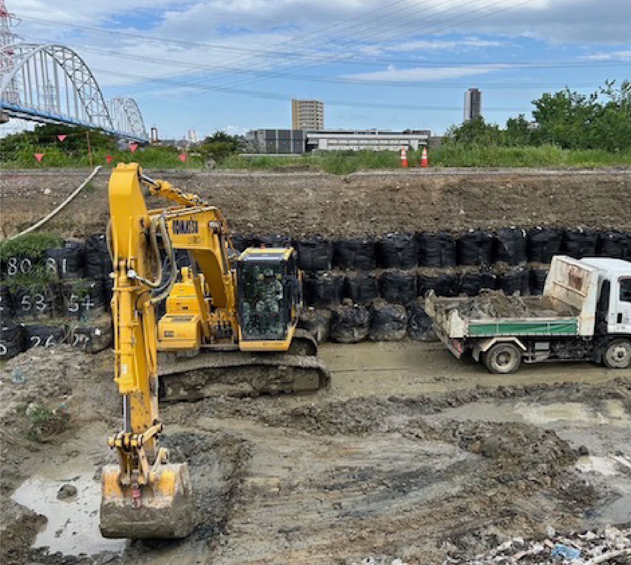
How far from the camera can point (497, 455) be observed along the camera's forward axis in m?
8.13

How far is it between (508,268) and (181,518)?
10649 millimetres

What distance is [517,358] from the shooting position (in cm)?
1183

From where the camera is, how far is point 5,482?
26.3ft

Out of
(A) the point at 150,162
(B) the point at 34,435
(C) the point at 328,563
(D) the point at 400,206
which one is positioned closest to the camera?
(C) the point at 328,563

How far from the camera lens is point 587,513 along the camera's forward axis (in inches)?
275

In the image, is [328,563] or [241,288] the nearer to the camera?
[328,563]

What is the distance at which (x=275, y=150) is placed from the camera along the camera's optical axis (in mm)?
45188

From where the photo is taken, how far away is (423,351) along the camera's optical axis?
13266 millimetres

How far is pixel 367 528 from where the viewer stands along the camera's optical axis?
670cm

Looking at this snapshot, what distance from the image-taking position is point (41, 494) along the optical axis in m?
7.87

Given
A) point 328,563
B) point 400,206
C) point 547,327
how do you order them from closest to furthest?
1. point 328,563
2. point 547,327
3. point 400,206

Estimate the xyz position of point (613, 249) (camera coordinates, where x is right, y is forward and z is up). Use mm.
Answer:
(7035, 14875, 782)

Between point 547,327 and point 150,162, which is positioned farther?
point 150,162

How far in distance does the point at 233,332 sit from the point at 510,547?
239 inches

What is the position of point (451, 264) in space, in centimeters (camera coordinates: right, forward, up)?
(323, 1492, 42)

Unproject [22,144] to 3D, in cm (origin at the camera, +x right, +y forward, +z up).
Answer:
(-1378, 2961, 649)

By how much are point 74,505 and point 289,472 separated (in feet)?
8.59

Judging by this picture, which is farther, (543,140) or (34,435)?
(543,140)

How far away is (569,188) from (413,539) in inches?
583

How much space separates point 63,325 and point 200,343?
393 centimetres

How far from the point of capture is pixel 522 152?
23500 millimetres

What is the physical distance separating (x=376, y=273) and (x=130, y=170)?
9.30m
